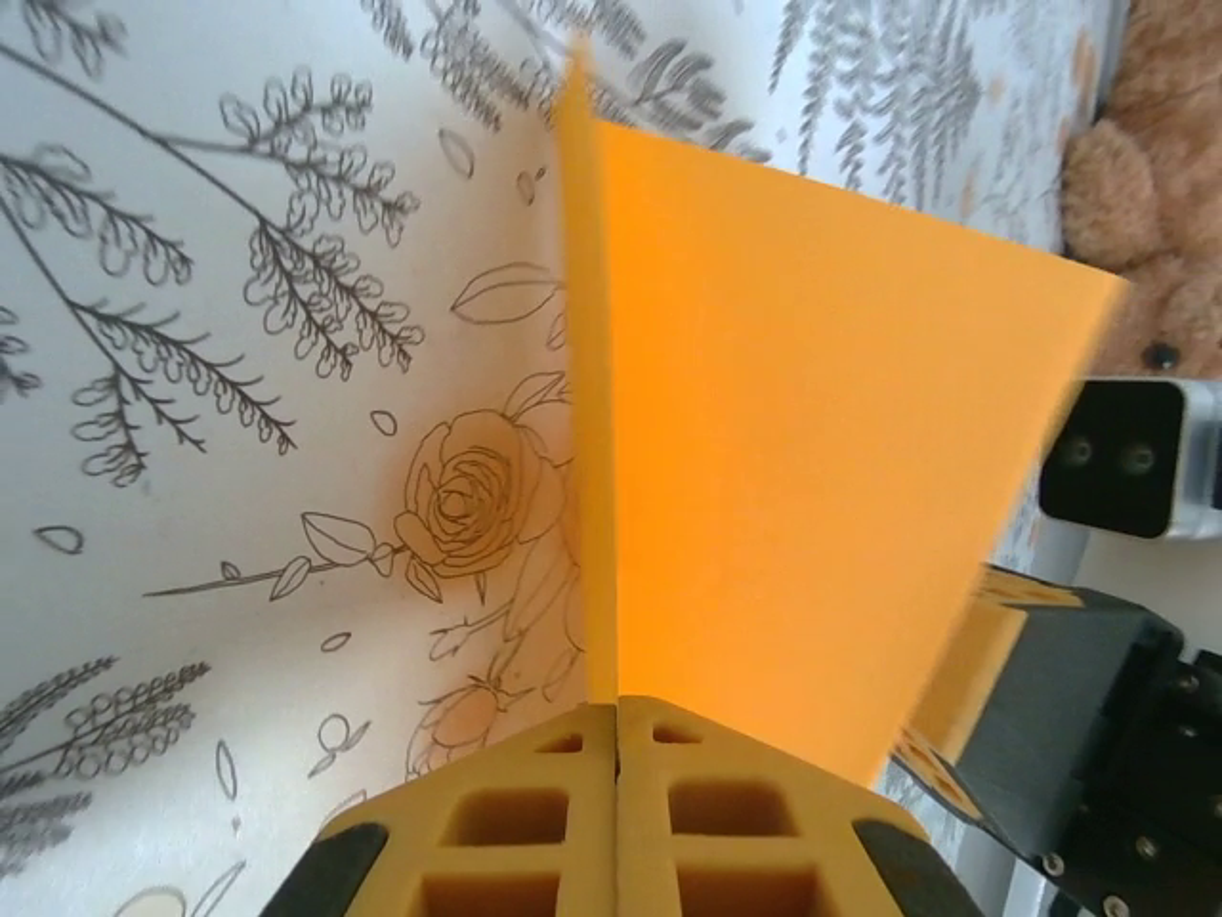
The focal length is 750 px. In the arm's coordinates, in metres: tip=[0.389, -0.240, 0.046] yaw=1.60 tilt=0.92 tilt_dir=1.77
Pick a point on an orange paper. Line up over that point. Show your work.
Orange paper: pixel (825, 377)
Where the gripper would land: (435, 648)
Offset right in the picture ≈ 0.047 m
Offset up in the picture ≈ 0.038 m
Picture right, in the arm's axes = (cos(yaw), sin(yaw)) = (cos(1.60), sin(1.60)) = (-0.029, 1.000)
Picture up, in the arm's axes = (-sin(yaw), cos(yaw)) = (-1.000, -0.029)
Move = offset right × picture right + offset up × picture up = 0.047 × (-0.029, 1.000) + 0.038 × (-1.000, -0.029) = (-0.039, 0.046) m
Target = tip + move = (0.389, -0.240) + (-0.039, 0.046) = (0.350, -0.194) m
Length of the move = √((-0.039)² + 0.046²) = 0.060 m
Lined up to begin with (within 0.02 m)? 0.060 ≥ 0.02, so no
